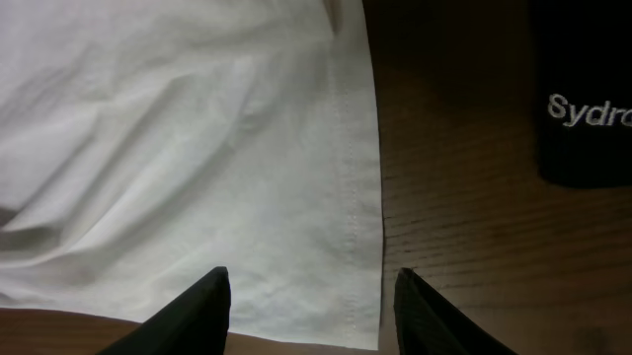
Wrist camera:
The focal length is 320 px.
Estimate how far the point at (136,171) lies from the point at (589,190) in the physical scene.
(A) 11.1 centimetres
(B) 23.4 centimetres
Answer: B
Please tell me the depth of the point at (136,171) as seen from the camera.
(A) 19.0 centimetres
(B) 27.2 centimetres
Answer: A
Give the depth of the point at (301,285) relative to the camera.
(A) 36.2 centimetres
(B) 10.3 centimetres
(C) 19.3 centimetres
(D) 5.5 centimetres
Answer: C
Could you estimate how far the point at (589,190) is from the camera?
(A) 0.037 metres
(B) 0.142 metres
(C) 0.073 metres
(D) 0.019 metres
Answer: B
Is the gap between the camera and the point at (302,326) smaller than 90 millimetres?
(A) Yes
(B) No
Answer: B
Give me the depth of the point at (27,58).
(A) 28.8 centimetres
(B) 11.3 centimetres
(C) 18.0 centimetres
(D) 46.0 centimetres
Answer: C
